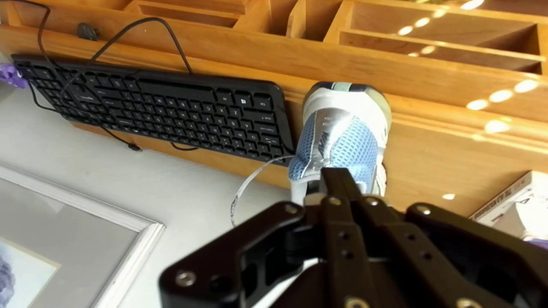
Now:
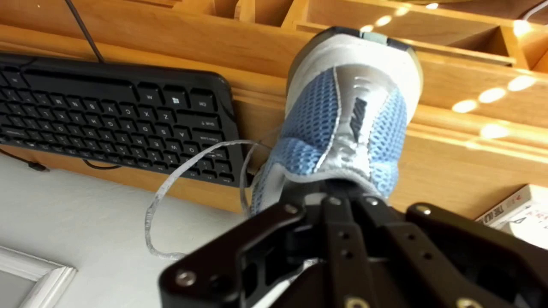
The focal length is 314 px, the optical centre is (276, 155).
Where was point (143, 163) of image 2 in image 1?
[216, 146]
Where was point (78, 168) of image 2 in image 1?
[165, 149]
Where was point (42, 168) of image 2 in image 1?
[137, 149]
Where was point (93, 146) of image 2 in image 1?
[180, 132]
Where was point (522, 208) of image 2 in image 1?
[524, 190]
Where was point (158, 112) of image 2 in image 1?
[230, 109]
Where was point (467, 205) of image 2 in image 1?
[481, 187]
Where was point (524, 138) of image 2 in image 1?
[523, 133]
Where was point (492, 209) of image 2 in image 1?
[504, 191]
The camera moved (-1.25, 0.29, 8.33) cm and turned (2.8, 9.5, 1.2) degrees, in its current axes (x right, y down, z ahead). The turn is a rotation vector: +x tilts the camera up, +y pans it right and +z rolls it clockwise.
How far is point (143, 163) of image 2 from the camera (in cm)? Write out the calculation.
In image 1: (216, 146)
Lens distortion: small
Without the rotation = (216, 146) rotated by (-2.8, -9.5, -1.2) degrees = (160, 163)
Parallax in x = 160 - 143 = 17 px
Pixels from centre = 160 - 276 = -116 px
Depth = (focal length * move right - pixels from centre * move ahead) / parallax = (314 * (-1.25) - (-116) * 8.33) / 17 = (-392.5 - (-966.28)) / 17 = 573.78 / 17 = 33.8 cm
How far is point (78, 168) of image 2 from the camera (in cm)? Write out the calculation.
In image 1: (165, 149)
Lens distortion: small
Without the rotation = (165, 149) rotated by (-2.8, -9.5, -1.2) degrees = (102, 168)
Parallax in x = 102 - 78 = 24 px
Pixels from centre = 102 - 276 = -174 px
Depth = (focal length * move right - pixels from centre * move ahead) / parallax = (314 * (-1.25) - (-174) * 8.33) / 24 = (-392.5 - (-1449.42)) / 24 = 1056.92 / 24 = 44.0 cm
